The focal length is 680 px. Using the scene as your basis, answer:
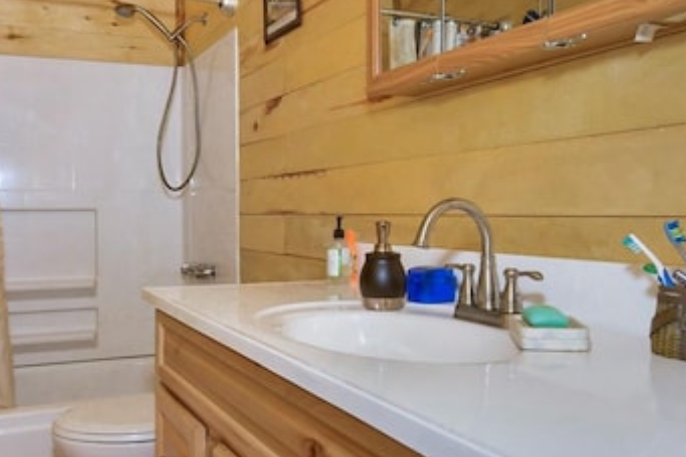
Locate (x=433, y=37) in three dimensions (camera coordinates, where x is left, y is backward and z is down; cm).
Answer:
(-17, -138, -38)

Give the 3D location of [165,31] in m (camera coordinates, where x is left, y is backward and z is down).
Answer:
(0.78, -2.92, -0.86)

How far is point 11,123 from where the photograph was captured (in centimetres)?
273

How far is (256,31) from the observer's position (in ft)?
7.48

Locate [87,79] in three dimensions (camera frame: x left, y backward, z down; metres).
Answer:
(1.13, -2.90, -0.66)

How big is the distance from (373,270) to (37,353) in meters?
2.10

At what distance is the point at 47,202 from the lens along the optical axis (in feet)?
9.14

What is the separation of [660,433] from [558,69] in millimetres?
741

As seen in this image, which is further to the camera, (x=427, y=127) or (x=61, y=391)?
(x=61, y=391)

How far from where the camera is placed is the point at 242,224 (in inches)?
94.6

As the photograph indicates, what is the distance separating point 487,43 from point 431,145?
0.28m

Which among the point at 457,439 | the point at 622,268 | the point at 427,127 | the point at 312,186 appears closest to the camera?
the point at 457,439

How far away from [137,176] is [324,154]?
1.46 metres

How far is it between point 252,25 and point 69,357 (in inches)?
63.5

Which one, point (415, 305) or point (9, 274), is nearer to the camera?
point (415, 305)

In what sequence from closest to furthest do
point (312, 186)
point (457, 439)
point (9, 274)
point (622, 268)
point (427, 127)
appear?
point (457, 439) < point (622, 268) < point (427, 127) < point (312, 186) < point (9, 274)

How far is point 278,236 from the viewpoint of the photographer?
2.11 meters

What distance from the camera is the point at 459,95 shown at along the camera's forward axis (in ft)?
4.49

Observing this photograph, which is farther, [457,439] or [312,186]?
[312,186]

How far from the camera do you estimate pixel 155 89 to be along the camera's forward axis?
304 cm

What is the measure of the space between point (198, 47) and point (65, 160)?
2.47ft

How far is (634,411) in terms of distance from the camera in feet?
2.02

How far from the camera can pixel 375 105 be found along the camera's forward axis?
1.63 metres
